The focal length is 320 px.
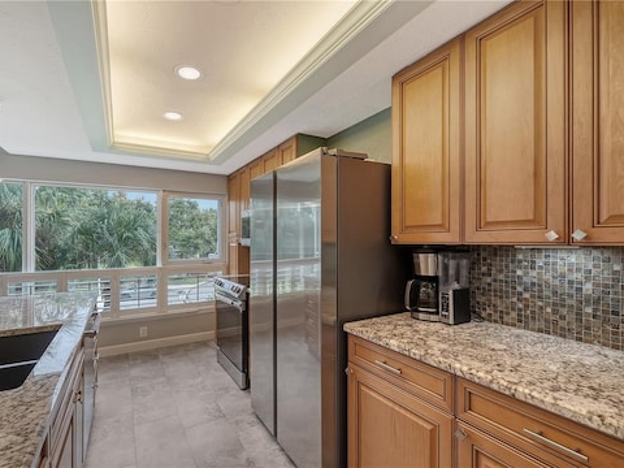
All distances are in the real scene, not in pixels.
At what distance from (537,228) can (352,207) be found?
76 cm

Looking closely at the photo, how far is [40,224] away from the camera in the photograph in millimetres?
3176

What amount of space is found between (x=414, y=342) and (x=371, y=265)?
0.49m

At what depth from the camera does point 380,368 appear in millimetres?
1488

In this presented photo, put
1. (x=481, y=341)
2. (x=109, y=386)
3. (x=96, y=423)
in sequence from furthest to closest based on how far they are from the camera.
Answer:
(x=109, y=386) → (x=96, y=423) → (x=481, y=341)

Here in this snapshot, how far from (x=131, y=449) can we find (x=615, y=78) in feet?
9.62

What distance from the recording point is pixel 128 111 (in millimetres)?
2504

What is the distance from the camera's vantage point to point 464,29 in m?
1.49

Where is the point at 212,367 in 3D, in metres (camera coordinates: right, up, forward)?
(-1.05, -1.38, 3.18)

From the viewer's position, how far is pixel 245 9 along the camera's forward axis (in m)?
1.48

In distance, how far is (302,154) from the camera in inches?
107

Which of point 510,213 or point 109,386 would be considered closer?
point 510,213

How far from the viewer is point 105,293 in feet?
11.4

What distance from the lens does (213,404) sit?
96.8 inches

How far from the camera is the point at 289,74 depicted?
194 cm

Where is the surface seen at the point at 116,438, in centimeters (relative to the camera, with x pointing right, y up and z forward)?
(-132, -138, 198)

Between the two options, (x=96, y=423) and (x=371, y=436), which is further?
(x=96, y=423)

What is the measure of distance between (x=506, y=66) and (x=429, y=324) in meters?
1.19

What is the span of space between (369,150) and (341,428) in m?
1.80

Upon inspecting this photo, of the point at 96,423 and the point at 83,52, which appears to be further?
the point at 96,423

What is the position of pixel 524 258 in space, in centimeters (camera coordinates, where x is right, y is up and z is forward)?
(101, -12, 166)

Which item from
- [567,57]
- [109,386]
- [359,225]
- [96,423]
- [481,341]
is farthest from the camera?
[109,386]

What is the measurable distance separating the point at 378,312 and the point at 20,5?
6.92ft
